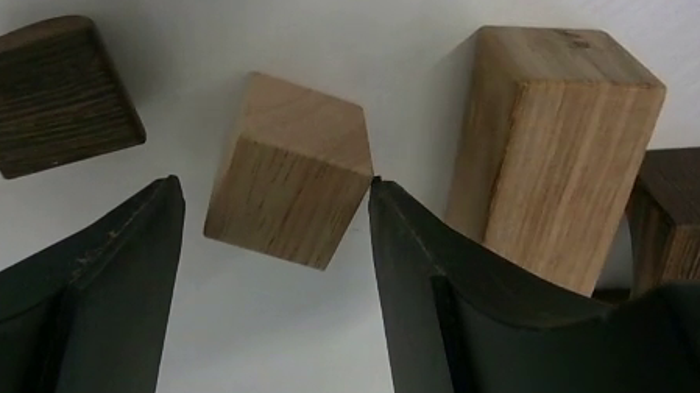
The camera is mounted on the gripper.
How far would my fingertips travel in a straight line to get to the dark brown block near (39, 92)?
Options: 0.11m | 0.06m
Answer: 0.06m
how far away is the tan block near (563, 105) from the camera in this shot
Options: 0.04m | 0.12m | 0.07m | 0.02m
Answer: 0.12m
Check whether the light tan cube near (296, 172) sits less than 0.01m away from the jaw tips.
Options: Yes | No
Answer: No
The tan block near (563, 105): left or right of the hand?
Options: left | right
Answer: right
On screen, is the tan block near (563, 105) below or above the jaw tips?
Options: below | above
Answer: above
